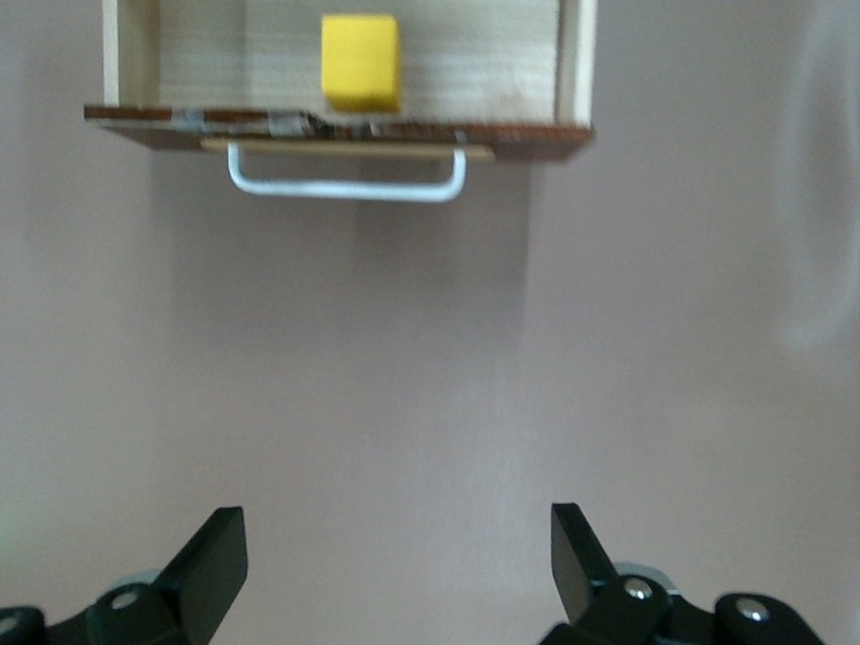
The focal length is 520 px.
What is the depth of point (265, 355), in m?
0.512
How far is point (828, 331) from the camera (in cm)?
49.9
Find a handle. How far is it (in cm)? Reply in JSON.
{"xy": [347, 188], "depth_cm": 35.6}
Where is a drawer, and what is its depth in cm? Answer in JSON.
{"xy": [472, 46], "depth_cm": 38.2}
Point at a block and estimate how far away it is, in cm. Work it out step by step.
Location: (362, 61)
Endpoints: (321, 64), (399, 62)
Apparent size = sqrt((399 - 321)^2 + (64 - 62)^2) = 78 px
Real size: about 5.1 cm
Distance from the camera = focal length * real size / apparent size = 520 * 5.1 / 78 = 34.0 cm
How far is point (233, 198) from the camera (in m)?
0.508
